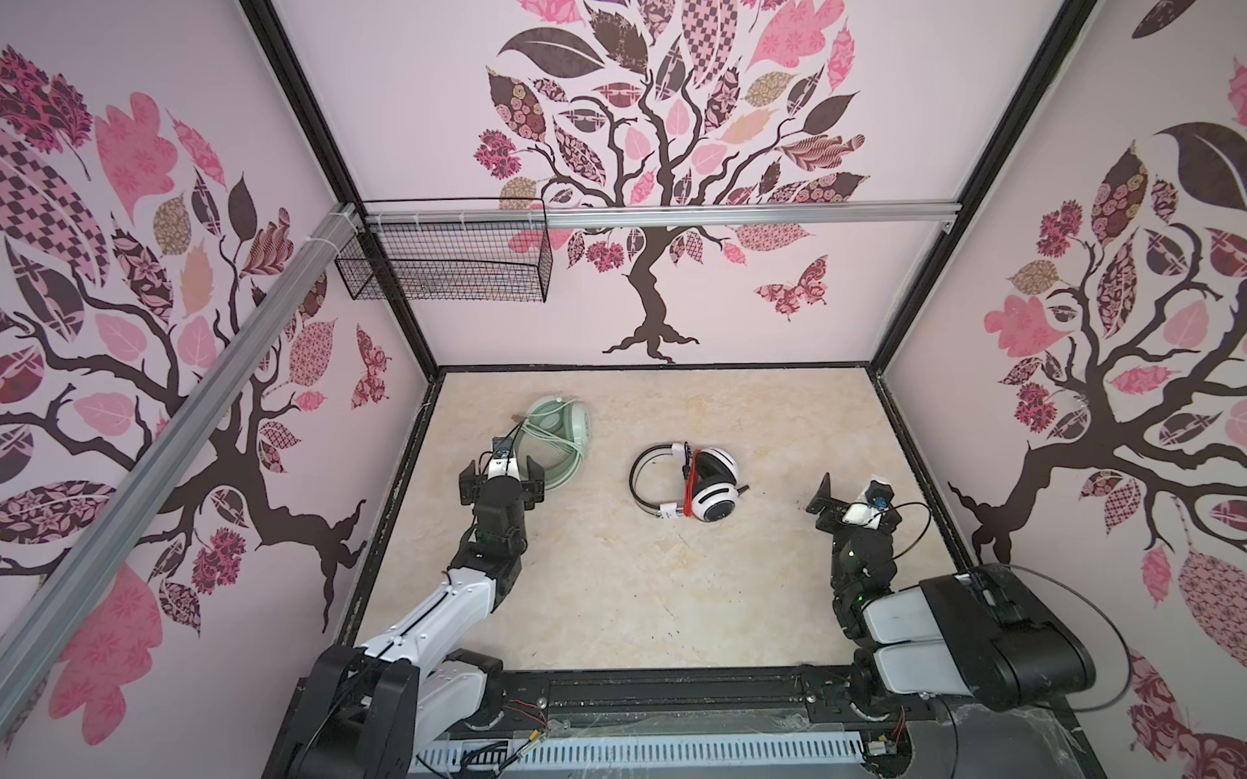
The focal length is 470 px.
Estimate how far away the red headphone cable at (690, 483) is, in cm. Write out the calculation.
Opposite edges: (687, 515), (694, 451)
Real size ~ 12.9 cm
Size in pixels = sqrt((694 - 687)**2 + (515 - 451)**2) = 64 px
Distance = focal length * real size / size in pixels = 470 * 12.9 / 64 = 94.7 cm
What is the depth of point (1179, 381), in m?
0.59
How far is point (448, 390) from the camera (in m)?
1.21
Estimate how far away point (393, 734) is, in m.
0.41
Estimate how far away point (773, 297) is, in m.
1.14
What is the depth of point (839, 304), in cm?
116.7
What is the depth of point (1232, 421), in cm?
53.7
